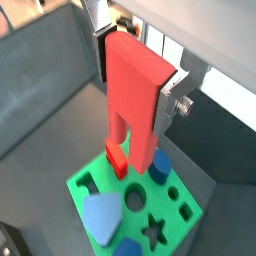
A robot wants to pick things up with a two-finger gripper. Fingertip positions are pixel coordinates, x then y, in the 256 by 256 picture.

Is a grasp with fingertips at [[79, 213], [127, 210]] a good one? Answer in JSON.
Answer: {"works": true}

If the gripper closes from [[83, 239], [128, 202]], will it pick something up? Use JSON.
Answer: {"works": true}

